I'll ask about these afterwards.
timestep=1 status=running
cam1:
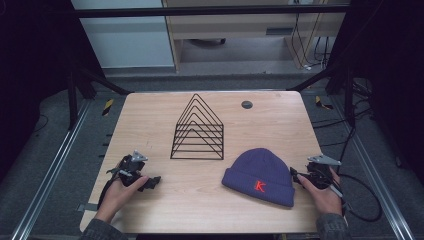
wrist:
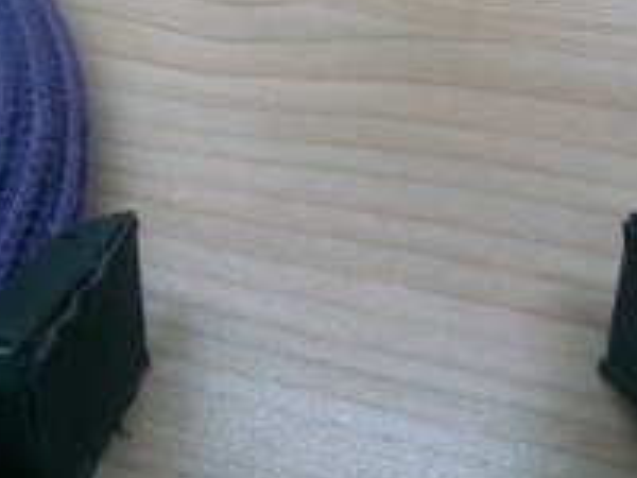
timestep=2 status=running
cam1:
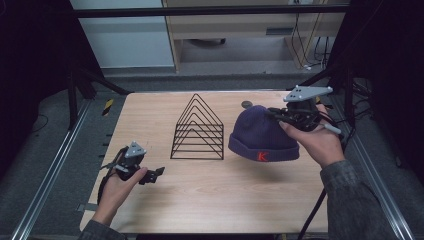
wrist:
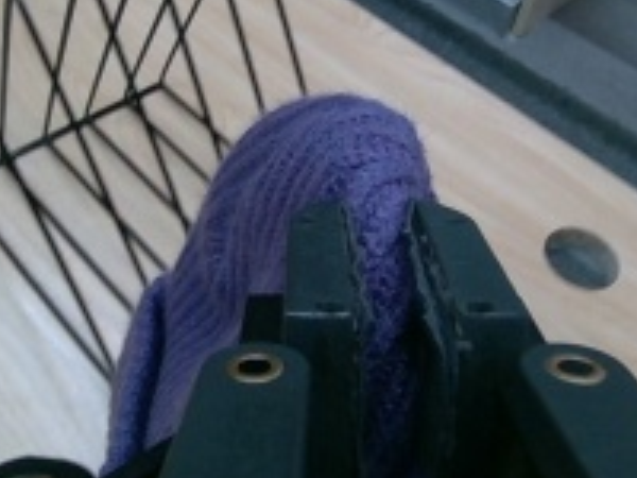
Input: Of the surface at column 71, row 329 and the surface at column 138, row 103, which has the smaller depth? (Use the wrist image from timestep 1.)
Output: surface at column 71, row 329
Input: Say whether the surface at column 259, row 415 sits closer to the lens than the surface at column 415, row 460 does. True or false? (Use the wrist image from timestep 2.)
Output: true
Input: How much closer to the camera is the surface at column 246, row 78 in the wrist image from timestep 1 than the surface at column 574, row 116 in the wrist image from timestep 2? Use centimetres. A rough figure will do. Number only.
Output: 130
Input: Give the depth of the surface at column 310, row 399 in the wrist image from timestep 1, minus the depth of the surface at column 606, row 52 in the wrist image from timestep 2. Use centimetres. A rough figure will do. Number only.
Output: -146
